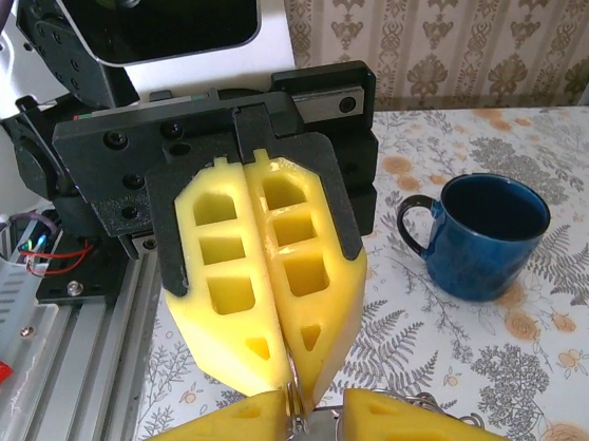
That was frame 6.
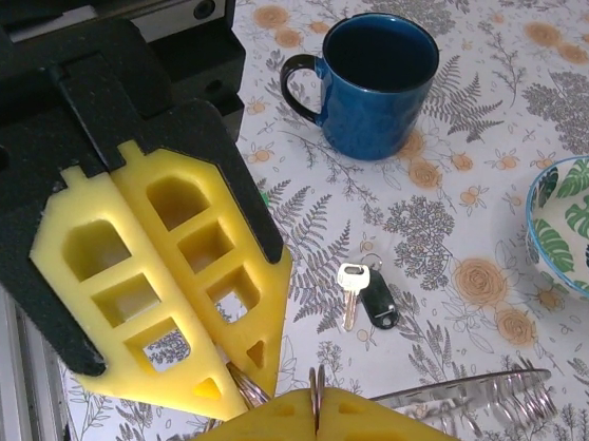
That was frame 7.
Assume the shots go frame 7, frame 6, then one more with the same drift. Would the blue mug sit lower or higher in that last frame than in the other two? lower
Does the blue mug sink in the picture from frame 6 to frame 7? no
